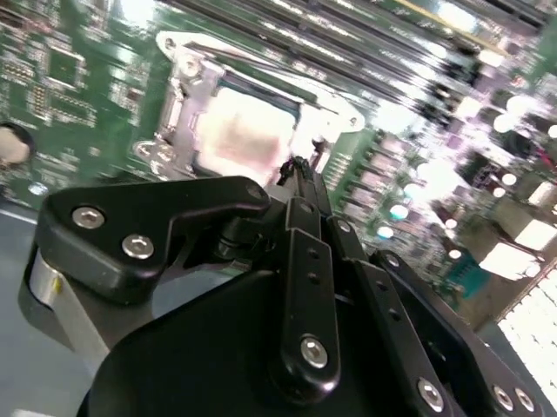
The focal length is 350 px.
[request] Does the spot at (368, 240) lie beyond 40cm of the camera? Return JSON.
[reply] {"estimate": false}
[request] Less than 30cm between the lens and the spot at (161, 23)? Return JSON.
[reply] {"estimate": true}
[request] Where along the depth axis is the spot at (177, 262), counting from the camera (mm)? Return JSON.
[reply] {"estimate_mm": 99}
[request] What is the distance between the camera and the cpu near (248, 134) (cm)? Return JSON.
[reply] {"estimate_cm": 17.0}
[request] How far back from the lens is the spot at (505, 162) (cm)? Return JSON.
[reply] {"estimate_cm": 18.3}
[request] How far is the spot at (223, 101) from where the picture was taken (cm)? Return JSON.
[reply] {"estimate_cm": 16.3}
